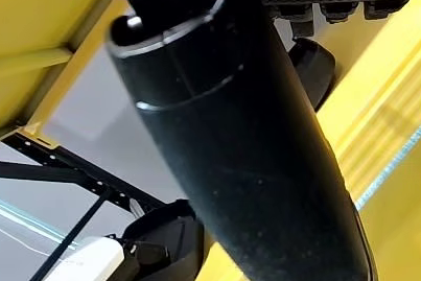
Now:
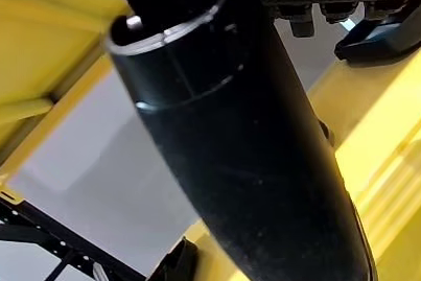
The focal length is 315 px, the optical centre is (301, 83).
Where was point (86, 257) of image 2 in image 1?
[122, 194]
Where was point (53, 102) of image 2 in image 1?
[72, 52]
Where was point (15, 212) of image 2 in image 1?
[52, 156]
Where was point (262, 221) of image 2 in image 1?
on the gripper
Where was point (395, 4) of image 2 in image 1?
on the gripper
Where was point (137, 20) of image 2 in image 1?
on the gripper
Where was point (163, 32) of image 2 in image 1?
on the gripper
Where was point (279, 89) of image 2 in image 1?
on the gripper
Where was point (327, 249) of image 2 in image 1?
on the gripper
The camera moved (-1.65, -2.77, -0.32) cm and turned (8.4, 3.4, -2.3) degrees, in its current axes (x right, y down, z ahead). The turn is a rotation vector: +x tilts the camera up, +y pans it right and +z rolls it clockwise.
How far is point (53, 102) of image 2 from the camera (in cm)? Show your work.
In image 1: (72, 52)
Lens distortion: small
Corrected for the turn = (72, 52) rotated by (-8.4, -3.4, 2.3) degrees = (44, 88)
Shift in y = 88 − 102 = -14 px
Pixels from centre = 88 − 83 = 5 px
Depth = (focal length × move down − pixels from centre × move ahead) / shift = (315 × (-2.77) − 5 × (-0.32)) / (-14) = (-872.55 − (-1.6)) / (-14) = -870.95 / (-14) = 62.2 cm
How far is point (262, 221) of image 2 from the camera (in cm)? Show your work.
In image 1: it moves with the camera, so can't triangulate
Depth by eye ≈ 6.9 cm
